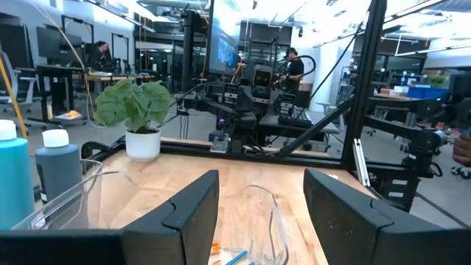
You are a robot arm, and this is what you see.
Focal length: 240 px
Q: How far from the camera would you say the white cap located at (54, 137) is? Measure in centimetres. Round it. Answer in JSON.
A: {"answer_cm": 32}
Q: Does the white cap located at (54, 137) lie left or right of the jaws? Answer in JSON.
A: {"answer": "left"}
